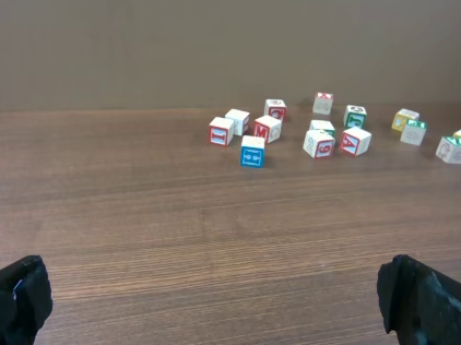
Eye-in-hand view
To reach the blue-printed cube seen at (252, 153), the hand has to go right.
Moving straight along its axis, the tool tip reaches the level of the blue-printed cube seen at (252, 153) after 341 millimeters.
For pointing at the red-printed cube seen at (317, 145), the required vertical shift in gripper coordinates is down.
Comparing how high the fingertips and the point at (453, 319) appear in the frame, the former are higher.
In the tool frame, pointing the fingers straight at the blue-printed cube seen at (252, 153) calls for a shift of 42 millimeters right and 136 millimeters down.
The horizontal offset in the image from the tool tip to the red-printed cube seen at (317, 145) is 135 millimeters right.
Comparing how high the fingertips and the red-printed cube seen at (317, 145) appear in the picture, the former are lower.
